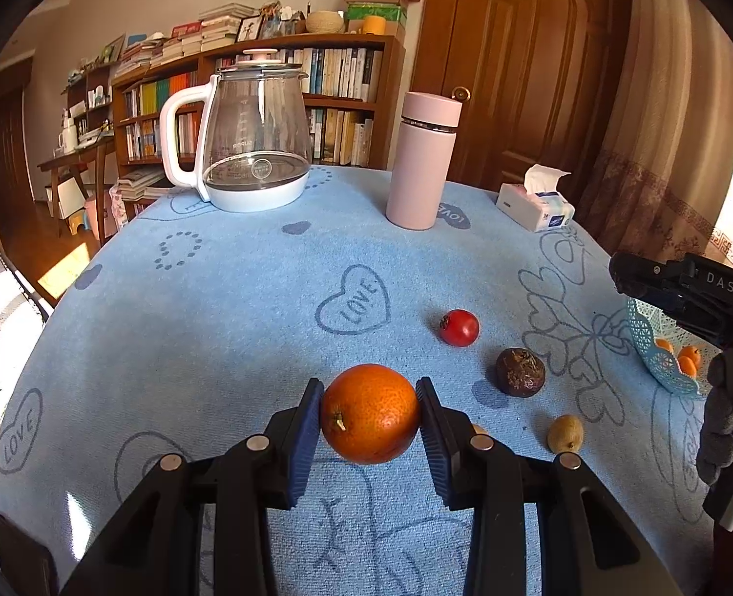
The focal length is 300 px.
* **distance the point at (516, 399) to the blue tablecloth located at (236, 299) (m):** 0.228
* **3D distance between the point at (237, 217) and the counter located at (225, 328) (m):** 0.176
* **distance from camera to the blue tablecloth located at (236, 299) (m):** 0.226
